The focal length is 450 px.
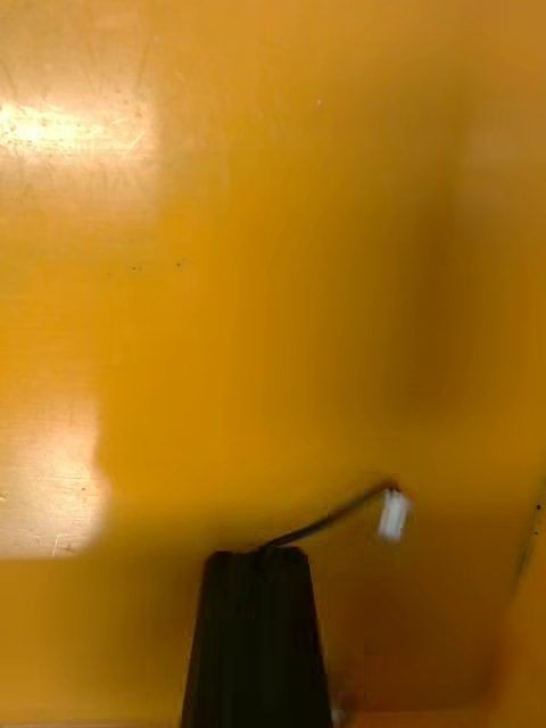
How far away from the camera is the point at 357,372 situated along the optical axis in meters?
0.09

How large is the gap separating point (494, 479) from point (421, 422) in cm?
2.4

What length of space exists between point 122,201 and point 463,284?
0.06 metres

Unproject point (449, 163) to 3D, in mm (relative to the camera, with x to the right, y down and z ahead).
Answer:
(32, -32, 76)

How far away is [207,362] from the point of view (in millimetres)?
84

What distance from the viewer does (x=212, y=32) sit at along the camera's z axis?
2.64 inches

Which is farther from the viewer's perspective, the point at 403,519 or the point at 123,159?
the point at 403,519

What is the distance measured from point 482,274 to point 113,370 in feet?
0.23

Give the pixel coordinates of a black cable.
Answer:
[329,520]

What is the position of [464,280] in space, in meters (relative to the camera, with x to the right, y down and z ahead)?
(0.038, -0.014, 0.083)

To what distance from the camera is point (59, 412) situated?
0.09 meters

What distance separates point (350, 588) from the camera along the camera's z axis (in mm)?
105

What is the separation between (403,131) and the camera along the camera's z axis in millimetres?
74

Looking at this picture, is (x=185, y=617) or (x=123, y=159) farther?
(x=185, y=617)

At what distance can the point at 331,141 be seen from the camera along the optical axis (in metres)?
0.07

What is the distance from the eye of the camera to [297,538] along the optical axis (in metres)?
0.10

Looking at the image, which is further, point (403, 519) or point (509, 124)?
point (403, 519)
